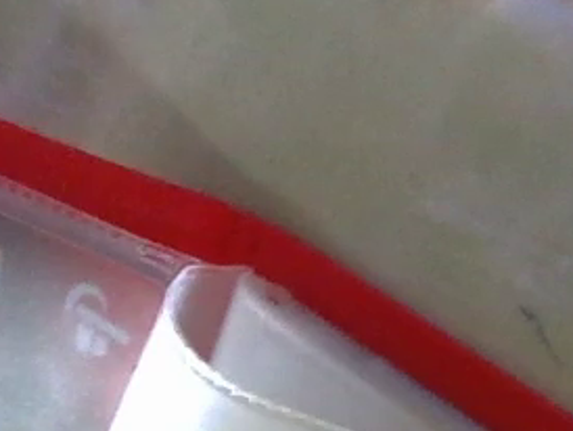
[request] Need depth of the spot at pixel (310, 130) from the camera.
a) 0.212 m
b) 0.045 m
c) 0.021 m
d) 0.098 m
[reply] d
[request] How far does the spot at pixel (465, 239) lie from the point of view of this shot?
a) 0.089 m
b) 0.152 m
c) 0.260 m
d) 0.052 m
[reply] a
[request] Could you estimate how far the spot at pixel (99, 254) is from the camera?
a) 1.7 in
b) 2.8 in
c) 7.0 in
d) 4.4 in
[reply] d
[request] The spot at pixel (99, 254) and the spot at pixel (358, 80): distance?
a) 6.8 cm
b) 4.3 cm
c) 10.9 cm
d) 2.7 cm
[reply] b
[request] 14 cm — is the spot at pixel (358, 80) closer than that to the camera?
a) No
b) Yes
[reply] b
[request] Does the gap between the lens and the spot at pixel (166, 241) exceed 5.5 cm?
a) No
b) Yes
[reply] b
